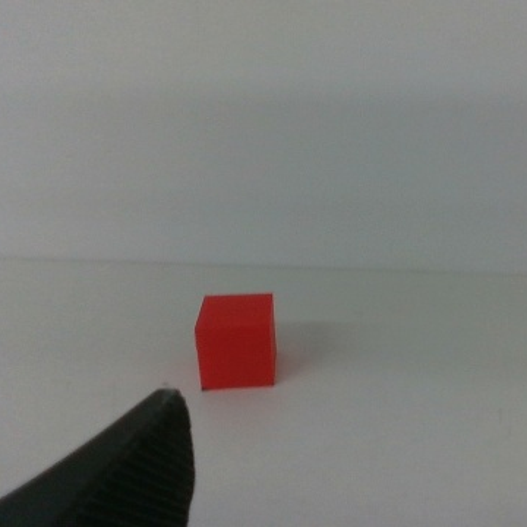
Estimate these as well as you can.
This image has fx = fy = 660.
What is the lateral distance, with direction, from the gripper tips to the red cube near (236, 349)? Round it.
left by 4 inches

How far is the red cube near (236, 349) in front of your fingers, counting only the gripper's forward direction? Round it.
12 inches

